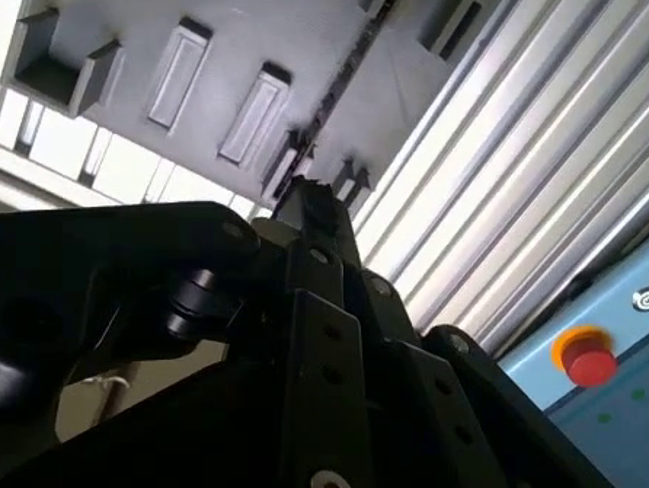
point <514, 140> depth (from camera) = 13.1 inches
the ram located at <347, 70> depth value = 11.9 inches
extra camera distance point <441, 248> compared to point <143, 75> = 2.6 inches
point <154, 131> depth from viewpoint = 12.4 inches
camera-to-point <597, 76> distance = 12.5 inches
